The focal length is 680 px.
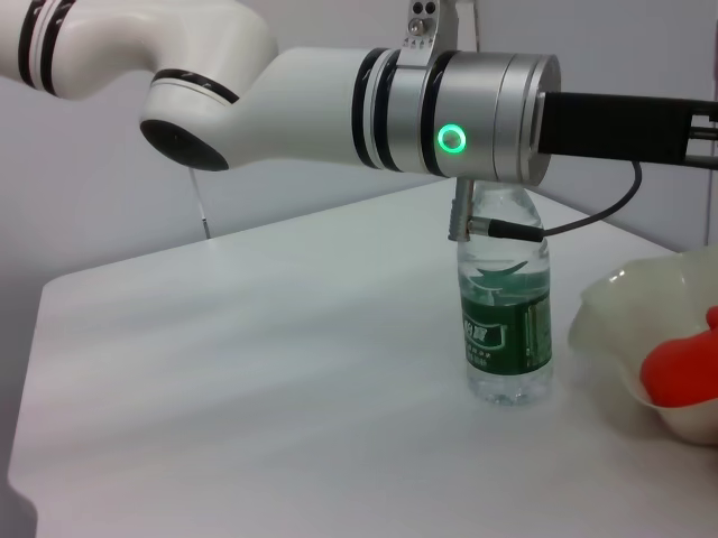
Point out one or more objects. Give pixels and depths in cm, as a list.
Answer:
- bottle (505, 325): 44.1 cm
- fruit plate (628, 325): 49.5 cm

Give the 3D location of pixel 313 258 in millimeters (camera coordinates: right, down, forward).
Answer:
(-60, -14, 766)

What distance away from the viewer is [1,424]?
0.854 m

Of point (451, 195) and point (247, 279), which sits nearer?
point (247, 279)

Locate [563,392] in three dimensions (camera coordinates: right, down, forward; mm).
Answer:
(138, 86, 479)

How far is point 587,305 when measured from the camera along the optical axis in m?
0.484

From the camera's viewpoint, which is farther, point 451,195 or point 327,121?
point 451,195

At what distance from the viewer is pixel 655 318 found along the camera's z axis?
0.504 m

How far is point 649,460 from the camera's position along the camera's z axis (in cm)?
40.8

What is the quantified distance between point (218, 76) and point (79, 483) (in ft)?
0.950

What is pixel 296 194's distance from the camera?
89.7cm

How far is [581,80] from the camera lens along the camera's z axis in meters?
0.730

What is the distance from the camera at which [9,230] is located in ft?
2.573

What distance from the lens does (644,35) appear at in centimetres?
62.8

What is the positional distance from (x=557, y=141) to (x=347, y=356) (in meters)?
0.289

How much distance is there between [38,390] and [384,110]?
16.42 inches

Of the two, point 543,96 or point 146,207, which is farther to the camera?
point 146,207

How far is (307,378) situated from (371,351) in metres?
0.060
